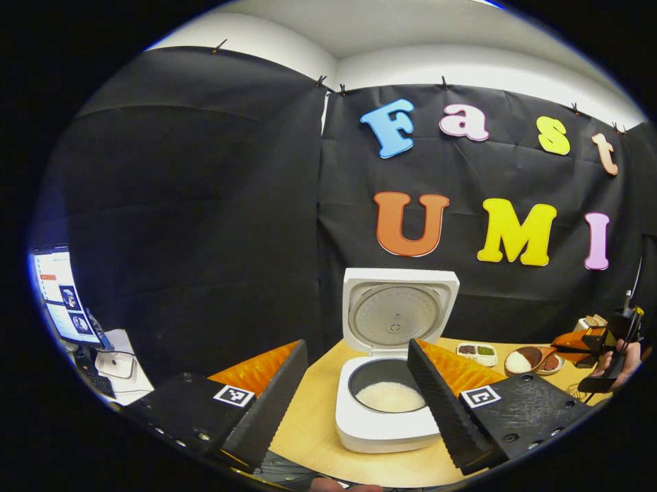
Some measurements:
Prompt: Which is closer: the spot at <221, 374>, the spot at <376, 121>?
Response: the spot at <221, 374>

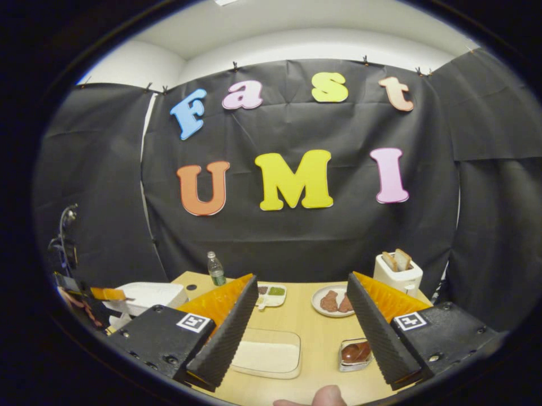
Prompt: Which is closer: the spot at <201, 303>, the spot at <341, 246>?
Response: the spot at <201, 303>

